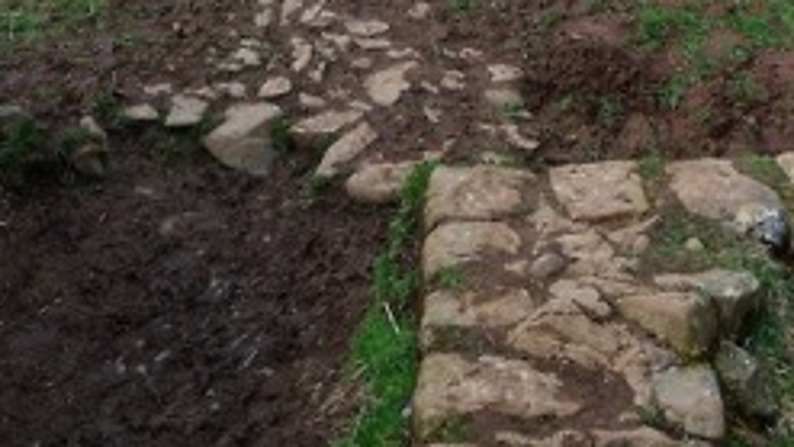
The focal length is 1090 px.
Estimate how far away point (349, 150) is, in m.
5.707
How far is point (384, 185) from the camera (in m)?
5.387
